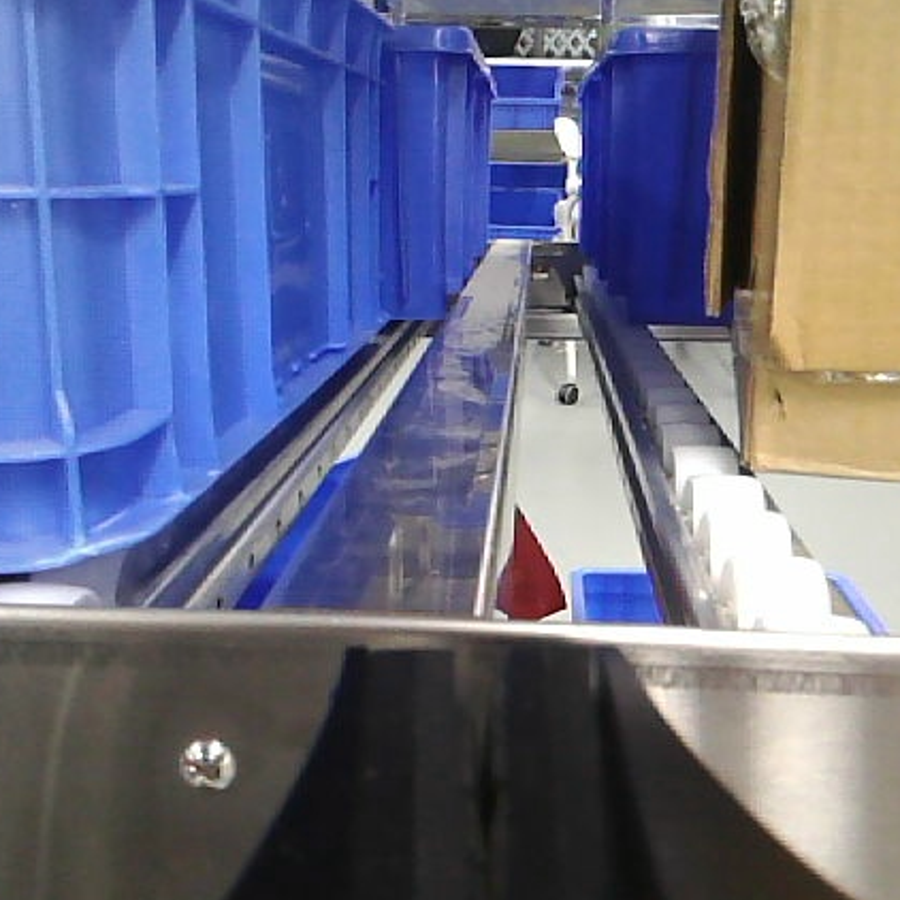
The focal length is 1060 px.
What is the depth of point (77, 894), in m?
0.183
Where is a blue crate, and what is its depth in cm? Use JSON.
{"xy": [88, 180], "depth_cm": 23.5}
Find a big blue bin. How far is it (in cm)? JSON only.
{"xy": [647, 94], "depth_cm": 60.5}
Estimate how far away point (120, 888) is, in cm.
18.4
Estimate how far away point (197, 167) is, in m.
0.285
